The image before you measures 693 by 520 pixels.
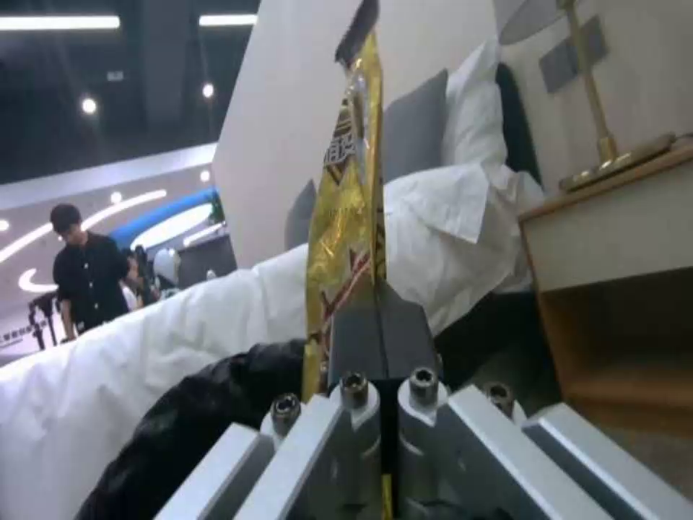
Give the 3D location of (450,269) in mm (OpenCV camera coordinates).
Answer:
(235, 22, 806)

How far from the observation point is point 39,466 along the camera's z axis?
1.421 ft

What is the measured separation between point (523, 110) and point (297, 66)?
5.407 feet

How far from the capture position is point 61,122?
15.205 ft

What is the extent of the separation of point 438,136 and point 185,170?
5.114 m

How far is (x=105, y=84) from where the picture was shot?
4672 mm

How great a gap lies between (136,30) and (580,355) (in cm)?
520.4

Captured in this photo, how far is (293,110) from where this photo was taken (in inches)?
101.30

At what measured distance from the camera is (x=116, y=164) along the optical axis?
16.390 feet

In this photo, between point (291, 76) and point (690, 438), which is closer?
point (690, 438)

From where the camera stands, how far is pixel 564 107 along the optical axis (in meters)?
1.091

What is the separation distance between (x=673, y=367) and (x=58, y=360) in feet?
3.991

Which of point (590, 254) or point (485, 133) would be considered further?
point (485, 133)

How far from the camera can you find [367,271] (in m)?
0.133

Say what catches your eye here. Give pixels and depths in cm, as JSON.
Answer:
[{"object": "wrapper", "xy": [347, 209], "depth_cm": 14.2}]

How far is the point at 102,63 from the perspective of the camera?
14.570 feet

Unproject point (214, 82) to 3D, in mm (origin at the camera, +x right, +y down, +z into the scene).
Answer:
(-2021, -1999, 5437)

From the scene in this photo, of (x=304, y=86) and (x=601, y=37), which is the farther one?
(x=304, y=86)
